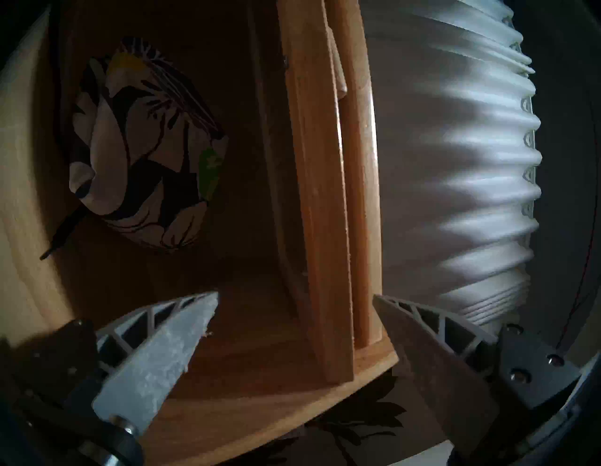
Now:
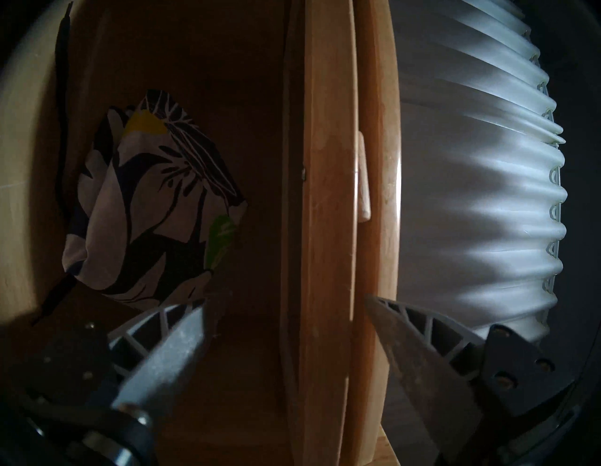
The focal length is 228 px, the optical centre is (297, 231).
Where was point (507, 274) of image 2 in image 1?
[486, 201]
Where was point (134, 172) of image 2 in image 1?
[123, 103]
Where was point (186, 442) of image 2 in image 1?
[211, 356]
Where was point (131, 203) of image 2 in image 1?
[125, 130]
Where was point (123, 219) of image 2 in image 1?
[121, 144]
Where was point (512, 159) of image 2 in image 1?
[482, 89]
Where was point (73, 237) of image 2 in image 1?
[78, 164]
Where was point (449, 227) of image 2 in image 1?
[426, 160]
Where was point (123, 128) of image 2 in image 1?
[104, 72]
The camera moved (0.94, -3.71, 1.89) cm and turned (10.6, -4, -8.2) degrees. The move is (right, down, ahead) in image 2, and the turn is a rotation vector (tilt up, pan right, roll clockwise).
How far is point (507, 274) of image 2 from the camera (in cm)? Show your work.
Match in image 1: (486, 201)
Lens distortion: too large to triangulate
Depth by eye ≈ 110.7 cm
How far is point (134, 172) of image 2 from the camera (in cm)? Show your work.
Match in image 1: (123, 103)
Lens distortion: too large to triangulate
Depth by eye ≈ 13.5 cm
